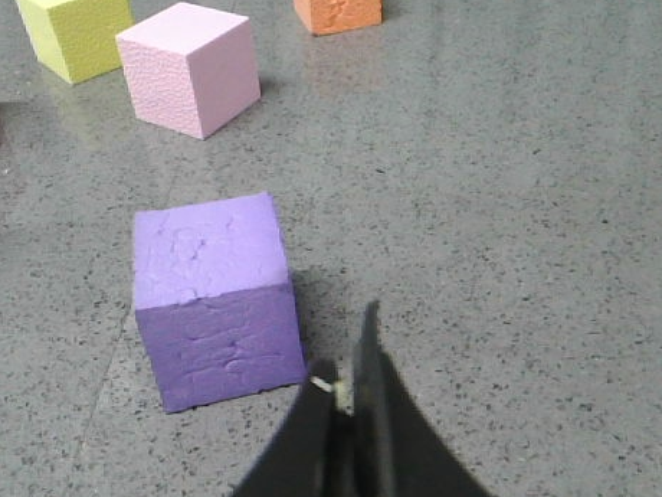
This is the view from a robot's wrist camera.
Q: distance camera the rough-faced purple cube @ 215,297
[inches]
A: roughly 10.3 in
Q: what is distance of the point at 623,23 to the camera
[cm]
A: roughly 54.2 cm
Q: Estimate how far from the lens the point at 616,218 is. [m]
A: roughly 0.368 m
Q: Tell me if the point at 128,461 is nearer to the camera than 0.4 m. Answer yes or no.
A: yes
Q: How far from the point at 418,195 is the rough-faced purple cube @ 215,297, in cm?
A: roughly 16.9 cm
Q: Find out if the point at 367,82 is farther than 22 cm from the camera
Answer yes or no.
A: yes
